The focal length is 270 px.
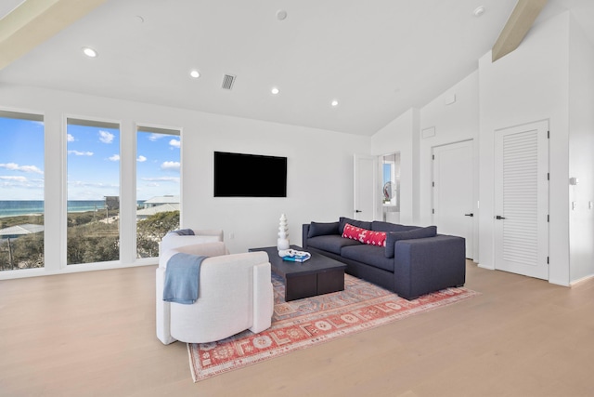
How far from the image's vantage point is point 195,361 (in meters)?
1.94

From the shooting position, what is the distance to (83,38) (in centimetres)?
322

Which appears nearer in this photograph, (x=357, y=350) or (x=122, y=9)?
(x=357, y=350)

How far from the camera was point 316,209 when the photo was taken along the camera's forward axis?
614cm

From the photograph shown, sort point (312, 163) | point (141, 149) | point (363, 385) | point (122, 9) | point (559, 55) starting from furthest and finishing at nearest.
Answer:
point (312, 163)
point (141, 149)
point (559, 55)
point (122, 9)
point (363, 385)

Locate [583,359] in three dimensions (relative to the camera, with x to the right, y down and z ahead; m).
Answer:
(2.06, 1.15, 1.97)

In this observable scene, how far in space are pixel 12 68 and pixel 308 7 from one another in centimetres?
389

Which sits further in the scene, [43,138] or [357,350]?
[43,138]

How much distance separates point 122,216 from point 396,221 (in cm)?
576

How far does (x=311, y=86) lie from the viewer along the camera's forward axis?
15.5ft

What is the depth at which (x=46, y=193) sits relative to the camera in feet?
13.2

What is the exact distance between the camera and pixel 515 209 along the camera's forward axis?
407 cm

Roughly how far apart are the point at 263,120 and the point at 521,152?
14.3 ft

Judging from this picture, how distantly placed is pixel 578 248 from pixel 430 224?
2.14 m

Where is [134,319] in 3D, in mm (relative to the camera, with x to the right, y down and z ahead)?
(-1552, 1150, 2613)

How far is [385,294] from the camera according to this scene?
3.24 metres

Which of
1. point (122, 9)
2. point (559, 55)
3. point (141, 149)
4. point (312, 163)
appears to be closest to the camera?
point (122, 9)

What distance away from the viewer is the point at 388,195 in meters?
7.18

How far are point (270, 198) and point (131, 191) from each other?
2.46 meters

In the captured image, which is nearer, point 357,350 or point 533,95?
point 357,350

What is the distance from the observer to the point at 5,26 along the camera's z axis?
9.09 feet

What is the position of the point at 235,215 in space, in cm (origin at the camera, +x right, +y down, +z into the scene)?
(-119, 32, 530)

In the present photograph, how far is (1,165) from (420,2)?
19.9ft
